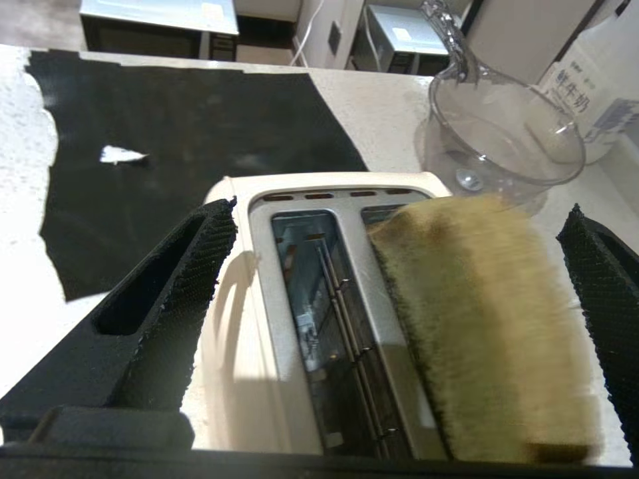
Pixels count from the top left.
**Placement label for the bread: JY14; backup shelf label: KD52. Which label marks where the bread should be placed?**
The bread should go to the spot labelled JY14.

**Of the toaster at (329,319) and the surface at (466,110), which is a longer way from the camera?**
the surface at (466,110)

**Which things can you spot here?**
Toaster, bread, clear cup, white bottle, black sheet, gripper jaws

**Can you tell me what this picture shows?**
A robot's or hand-held gripper is over a cream toaster on a counter, with a blurry slice of bread between its jaws and a clear plastic cup and a white bottle nearby.

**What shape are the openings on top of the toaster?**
They are long, narrow slots.

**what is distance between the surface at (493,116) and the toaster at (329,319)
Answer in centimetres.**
approximately 37.1 centimeters

